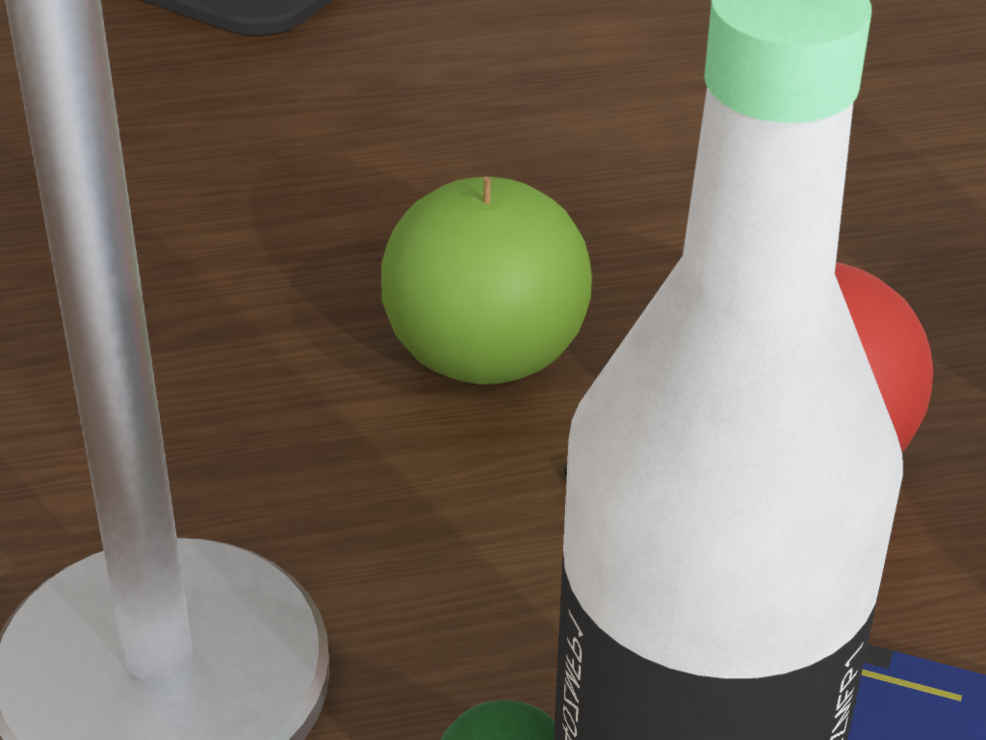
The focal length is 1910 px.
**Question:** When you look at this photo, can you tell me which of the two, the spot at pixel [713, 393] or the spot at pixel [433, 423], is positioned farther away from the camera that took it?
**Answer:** The spot at pixel [433, 423]

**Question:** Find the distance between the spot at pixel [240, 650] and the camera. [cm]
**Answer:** 61.3 centimeters

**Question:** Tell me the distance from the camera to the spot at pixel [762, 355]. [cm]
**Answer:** 39.3 centimeters

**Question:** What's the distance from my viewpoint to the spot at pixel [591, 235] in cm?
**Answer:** 80.5 centimeters

